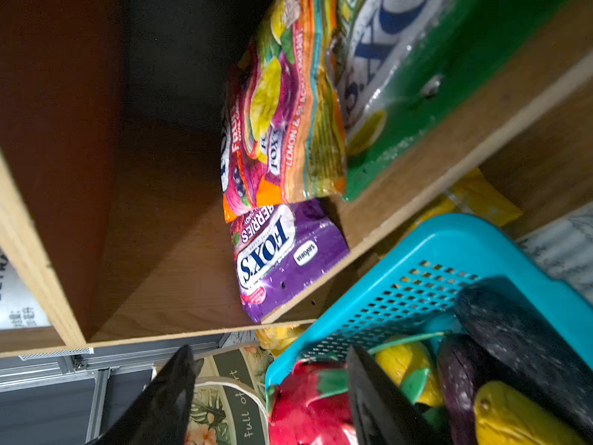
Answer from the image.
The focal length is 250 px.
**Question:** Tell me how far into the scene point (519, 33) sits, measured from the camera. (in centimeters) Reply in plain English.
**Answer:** About 8.5cm.

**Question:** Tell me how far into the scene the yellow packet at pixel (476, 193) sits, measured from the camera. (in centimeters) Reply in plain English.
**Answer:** About 21.7cm.

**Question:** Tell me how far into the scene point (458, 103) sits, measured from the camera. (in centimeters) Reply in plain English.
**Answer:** About 10.1cm.

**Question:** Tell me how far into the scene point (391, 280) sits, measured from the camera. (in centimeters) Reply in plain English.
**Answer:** About 21.4cm.

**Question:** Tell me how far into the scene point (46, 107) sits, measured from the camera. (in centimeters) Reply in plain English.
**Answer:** About 7.4cm.

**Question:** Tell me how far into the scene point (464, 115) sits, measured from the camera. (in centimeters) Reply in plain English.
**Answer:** About 10.1cm.

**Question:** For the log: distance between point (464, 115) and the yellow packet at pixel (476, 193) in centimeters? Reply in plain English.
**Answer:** It comes to 14.3cm.

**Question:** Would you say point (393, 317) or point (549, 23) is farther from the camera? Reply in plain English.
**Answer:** Point (393, 317) is further away.

